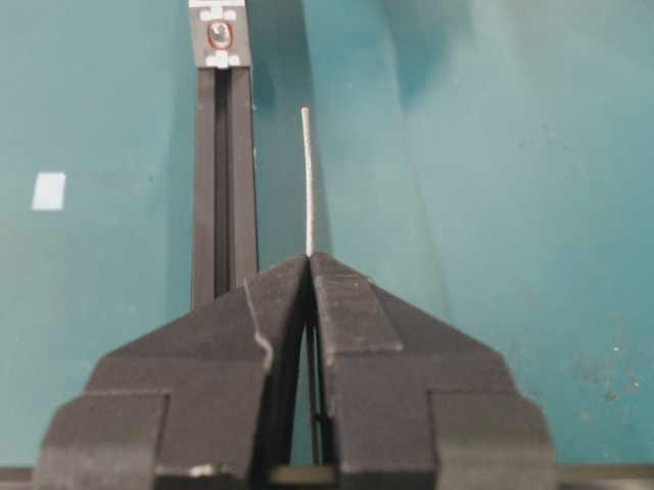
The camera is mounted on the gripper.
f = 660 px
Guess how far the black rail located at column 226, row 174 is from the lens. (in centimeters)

22.2 cm

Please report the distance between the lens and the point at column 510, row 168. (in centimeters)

27.0 cm

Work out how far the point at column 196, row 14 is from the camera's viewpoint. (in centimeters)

22.4 cm

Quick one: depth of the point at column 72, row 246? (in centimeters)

23.8 cm

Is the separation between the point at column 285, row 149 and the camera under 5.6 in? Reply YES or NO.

NO

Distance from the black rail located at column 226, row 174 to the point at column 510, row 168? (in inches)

4.7 in

